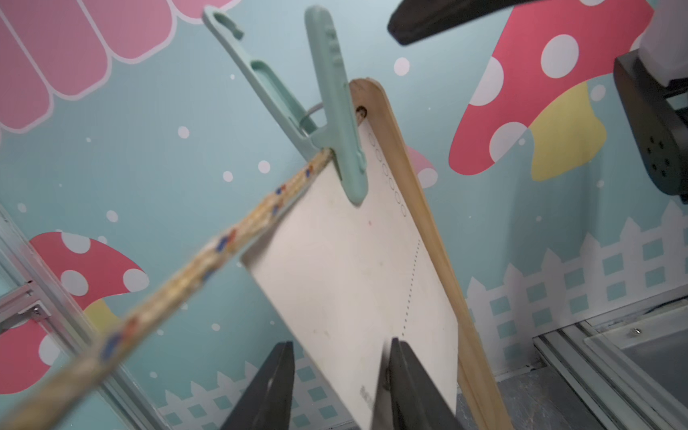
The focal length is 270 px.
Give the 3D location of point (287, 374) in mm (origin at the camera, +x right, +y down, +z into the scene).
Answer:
(-18, 49, 89)

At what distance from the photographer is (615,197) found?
1.322 feet

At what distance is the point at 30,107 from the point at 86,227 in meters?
0.173

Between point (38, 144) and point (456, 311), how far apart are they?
1.910 feet

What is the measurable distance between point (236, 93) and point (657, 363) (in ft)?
2.202

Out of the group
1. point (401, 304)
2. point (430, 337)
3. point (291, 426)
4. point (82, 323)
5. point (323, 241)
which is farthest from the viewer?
point (291, 426)

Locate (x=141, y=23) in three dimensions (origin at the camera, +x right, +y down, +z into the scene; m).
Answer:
(-0.258, -0.229, 0.329)

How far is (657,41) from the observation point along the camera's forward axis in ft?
0.692

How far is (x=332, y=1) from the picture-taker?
0.321 m

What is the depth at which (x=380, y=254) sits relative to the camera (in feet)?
0.373

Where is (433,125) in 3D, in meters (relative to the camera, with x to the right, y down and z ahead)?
(0.122, -0.116, 0.368)

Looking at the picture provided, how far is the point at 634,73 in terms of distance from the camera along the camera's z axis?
22.8cm

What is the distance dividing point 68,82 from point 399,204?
0.484 meters

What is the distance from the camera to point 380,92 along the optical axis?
0.138 metres

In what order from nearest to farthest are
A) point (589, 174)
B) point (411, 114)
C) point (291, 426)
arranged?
1. point (411, 114)
2. point (589, 174)
3. point (291, 426)

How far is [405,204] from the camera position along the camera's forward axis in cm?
15.8

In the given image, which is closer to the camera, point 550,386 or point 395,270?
point 395,270

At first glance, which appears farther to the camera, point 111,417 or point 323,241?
point 111,417

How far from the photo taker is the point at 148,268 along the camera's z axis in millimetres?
439

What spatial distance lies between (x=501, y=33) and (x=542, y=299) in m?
0.387

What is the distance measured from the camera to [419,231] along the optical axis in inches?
6.51

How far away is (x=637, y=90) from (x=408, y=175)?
22.7cm

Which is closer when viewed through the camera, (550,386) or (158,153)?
(158,153)
